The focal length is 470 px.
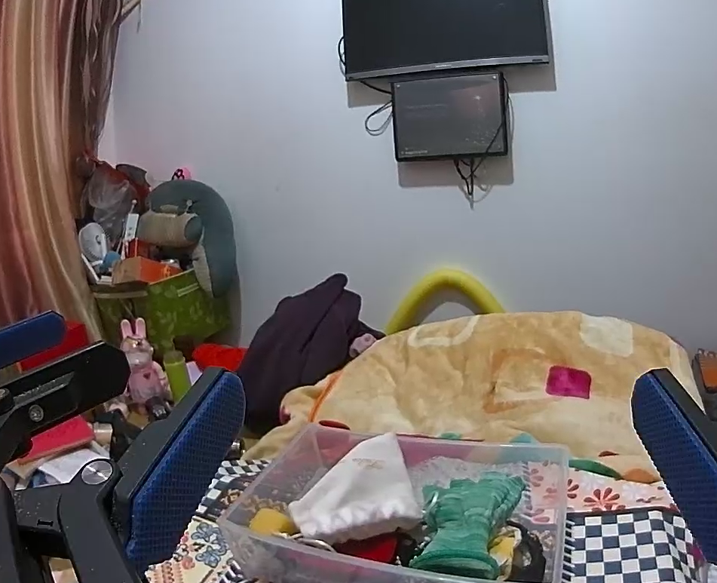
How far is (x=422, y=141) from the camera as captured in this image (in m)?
1.528

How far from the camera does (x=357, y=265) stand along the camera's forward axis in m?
1.823

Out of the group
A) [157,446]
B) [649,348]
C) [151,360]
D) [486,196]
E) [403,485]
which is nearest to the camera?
[157,446]

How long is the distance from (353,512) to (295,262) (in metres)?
1.631

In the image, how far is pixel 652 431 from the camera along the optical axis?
98mm

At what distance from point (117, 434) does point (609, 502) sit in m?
0.882

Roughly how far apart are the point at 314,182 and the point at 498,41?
87.3cm

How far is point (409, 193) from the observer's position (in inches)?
65.89

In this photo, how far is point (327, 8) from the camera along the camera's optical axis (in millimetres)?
1579

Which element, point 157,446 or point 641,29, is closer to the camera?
point 157,446

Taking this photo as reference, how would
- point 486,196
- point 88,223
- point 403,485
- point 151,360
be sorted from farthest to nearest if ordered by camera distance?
point 88,223 → point 486,196 → point 151,360 → point 403,485

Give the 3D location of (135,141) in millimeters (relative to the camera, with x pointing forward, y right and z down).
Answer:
(2060, -1142, -705)

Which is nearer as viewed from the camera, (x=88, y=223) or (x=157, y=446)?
(x=157, y=446)

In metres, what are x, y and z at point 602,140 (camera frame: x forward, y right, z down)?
(1.379, 0.824, -0.511)

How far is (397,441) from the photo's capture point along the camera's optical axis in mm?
422

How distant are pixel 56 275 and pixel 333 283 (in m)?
1.269

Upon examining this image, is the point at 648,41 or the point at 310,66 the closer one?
the point at 648,41

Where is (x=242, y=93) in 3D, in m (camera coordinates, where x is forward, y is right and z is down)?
(1.796, -0.512, -0.810)

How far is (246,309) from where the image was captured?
2065 mm

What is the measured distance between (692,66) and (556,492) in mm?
1587

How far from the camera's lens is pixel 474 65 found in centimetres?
140.0

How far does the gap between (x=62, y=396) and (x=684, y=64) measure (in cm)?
180.3

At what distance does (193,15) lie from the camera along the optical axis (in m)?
1.783
